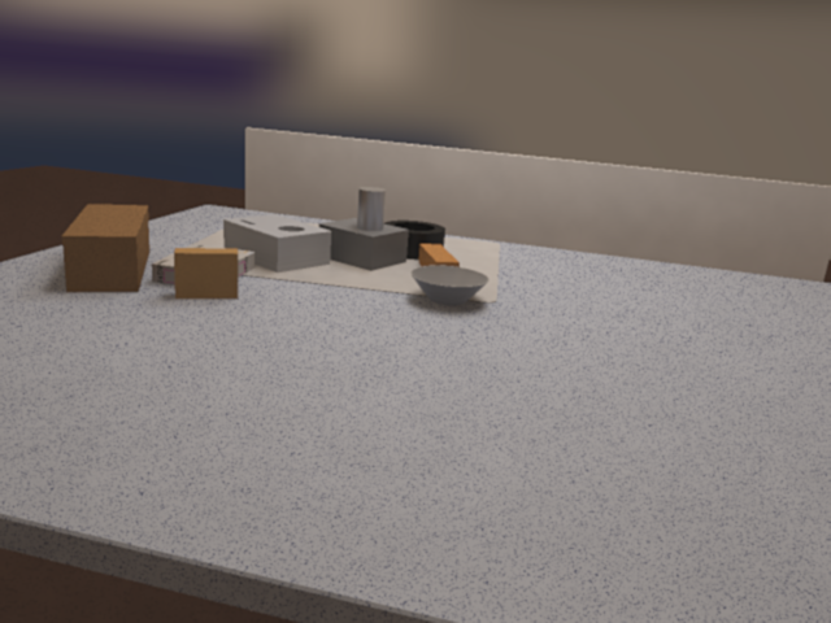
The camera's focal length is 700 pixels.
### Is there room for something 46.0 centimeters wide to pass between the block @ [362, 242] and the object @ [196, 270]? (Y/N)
N

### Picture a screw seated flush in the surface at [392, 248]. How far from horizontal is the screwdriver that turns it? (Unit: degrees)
0

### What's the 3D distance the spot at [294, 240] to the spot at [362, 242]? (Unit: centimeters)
11.3

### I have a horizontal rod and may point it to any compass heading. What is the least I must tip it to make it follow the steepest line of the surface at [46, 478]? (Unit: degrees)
0

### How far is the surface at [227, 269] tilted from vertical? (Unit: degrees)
0

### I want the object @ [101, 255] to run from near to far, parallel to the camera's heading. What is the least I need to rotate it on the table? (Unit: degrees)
18

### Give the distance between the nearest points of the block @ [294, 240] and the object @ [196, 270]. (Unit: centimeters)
11.7

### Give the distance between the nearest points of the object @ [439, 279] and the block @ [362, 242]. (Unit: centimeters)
11.9

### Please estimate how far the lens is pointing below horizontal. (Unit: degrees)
18

